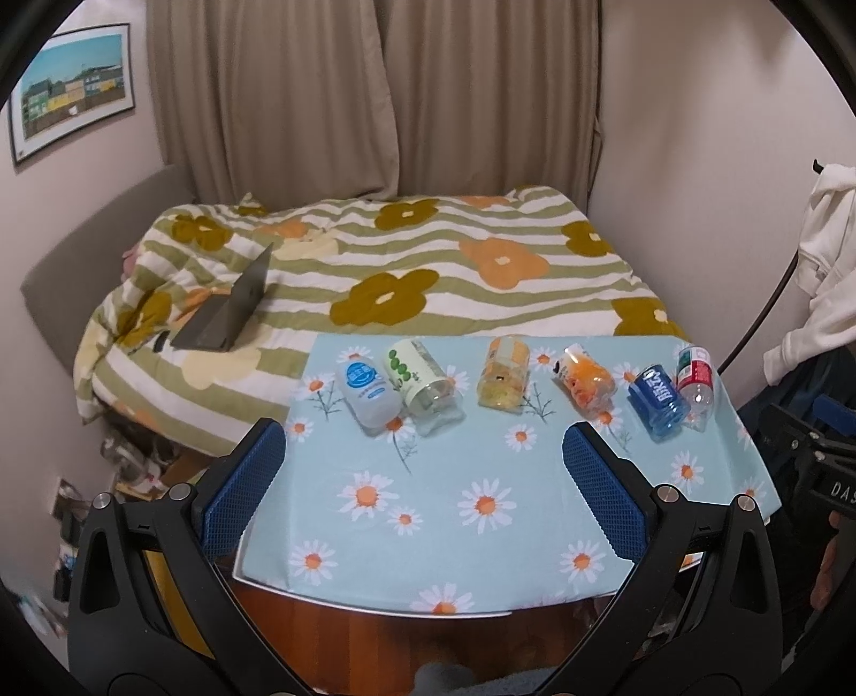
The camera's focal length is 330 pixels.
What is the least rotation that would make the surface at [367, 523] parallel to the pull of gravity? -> roughly 90 degrees
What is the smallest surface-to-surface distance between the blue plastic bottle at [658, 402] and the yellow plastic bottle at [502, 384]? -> roughly 152 millimetres
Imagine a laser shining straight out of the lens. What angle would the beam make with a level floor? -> roughly 45 degrees
